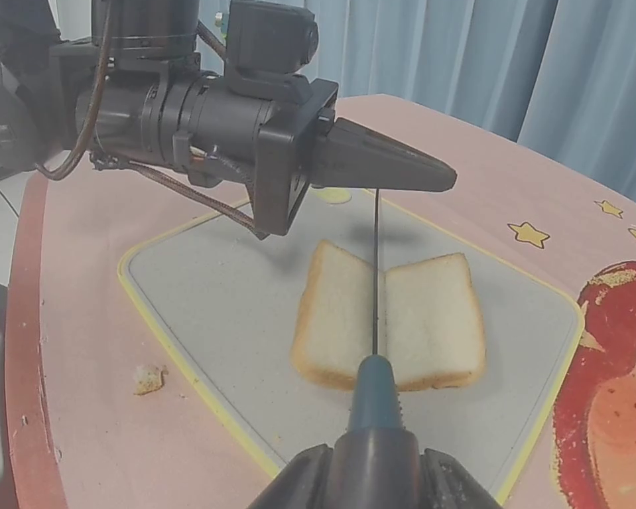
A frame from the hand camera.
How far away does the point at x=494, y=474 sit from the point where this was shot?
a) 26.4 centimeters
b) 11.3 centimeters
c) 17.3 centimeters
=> b
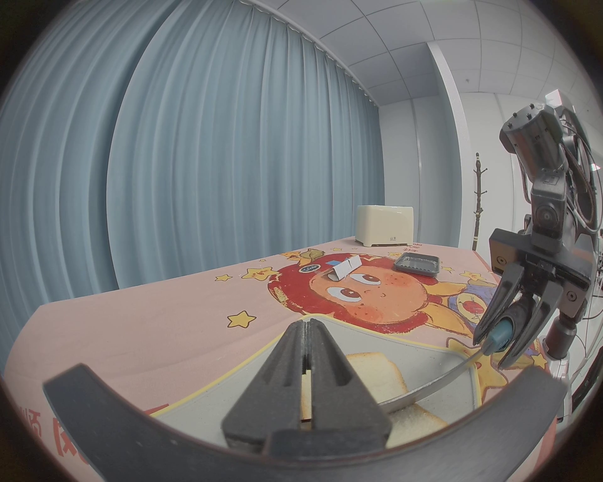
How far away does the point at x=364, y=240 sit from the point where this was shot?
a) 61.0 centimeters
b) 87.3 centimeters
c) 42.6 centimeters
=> a
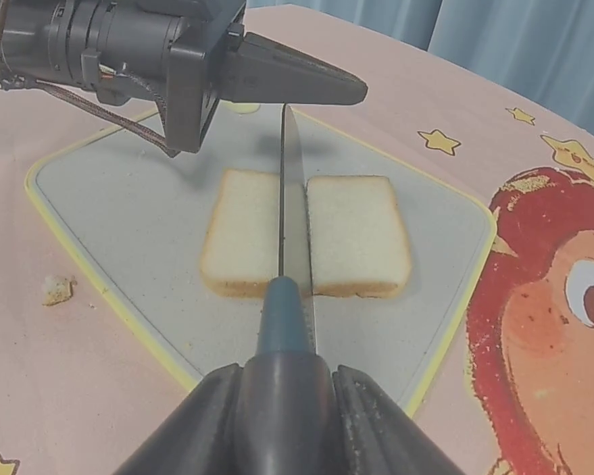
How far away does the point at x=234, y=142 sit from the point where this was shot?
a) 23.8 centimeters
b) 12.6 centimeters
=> a
